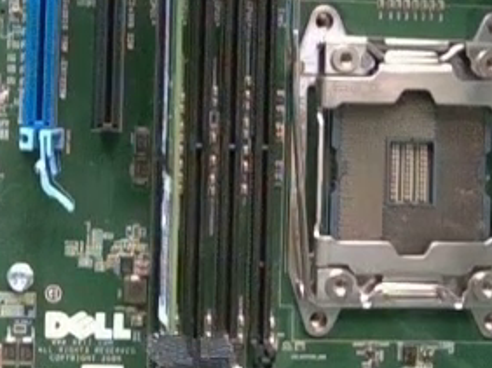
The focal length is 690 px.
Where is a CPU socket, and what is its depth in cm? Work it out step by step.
Position in the image: (412, 189)
Opposite edges: (409, 307), (414, 39)
Size in pixels = √((414 − 409)² + (307 − 39)²) = 268 px
True size ≈ 8.4 cm
Distance = focal length × true size / size in pixels = 690 × 8.4 / 268 = 21.6 cm
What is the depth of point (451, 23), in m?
0.220
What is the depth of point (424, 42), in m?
0.215
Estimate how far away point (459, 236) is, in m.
0.216
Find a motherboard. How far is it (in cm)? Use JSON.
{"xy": [133, 32], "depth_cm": 21.7}
